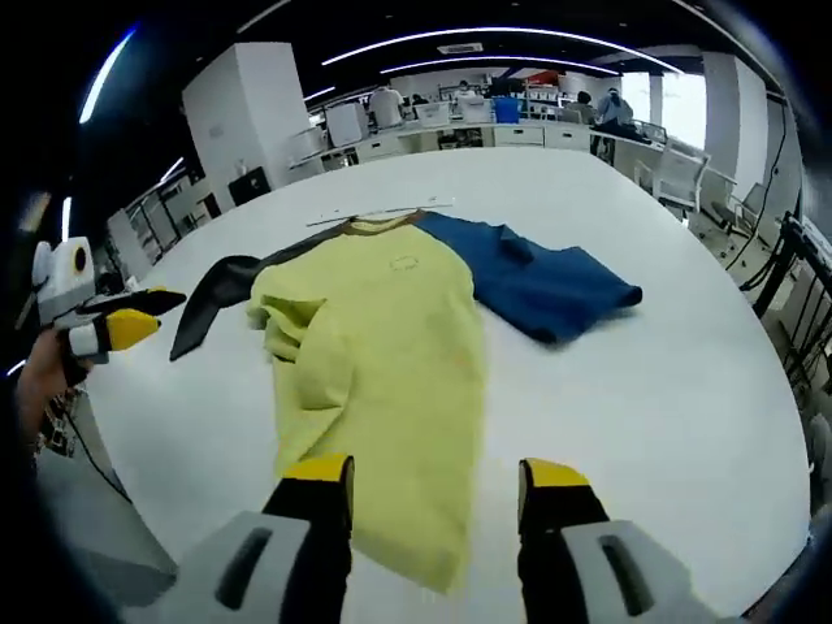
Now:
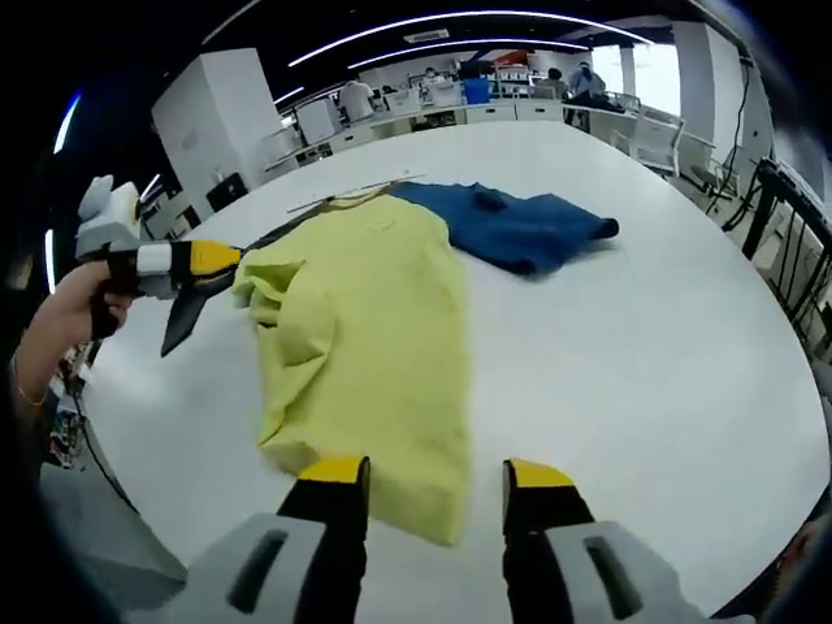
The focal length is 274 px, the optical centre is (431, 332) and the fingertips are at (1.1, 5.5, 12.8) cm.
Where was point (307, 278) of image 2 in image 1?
[327, 320]
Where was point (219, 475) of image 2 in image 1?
[229, 501]
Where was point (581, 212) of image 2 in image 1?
[608, 275]
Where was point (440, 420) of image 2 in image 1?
[452, 485]
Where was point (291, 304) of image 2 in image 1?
[310, 352]
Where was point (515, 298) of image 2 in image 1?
[534, 365]
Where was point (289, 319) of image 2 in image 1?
[307, 366]
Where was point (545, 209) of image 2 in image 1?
[572, 268]
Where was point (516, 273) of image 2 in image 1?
[537, 340]
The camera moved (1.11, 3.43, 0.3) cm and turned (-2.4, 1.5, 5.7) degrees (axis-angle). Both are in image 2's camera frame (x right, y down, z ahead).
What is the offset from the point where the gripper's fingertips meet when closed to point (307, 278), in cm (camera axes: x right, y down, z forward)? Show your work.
Match in image 1: (327, 320)
Lens distortion: too large to triangulate
Depth ~ 20.5 cm
Right of the camera ~ -10.1 cm
Down from the camera ~ -4.4 cm
Offset = (right, down, depth) - fingertips = (-10.1, -4.4, 20.5) - (1.1, 5.5, 12.8) = (-11.2, -9.9, 7.7) cm
Would the fingertips close on that exact spot? no
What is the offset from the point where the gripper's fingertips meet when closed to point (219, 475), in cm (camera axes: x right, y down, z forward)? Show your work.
Match in image 1: (229, 501)
Lens distortion: too large to triangulate
Depth ~ 13.5 cm
Right of the camera ~ -15.6 cm
Down from the camera ~ 10.5 cm
Offset = (right, down, depth) - fingertips = (-15.6, 10.5, 13.5) - (1.1, 5.5, 12.8) = (-16.7, 5.0, 0.7) cm
Would the fingertips close on that exact spot? no
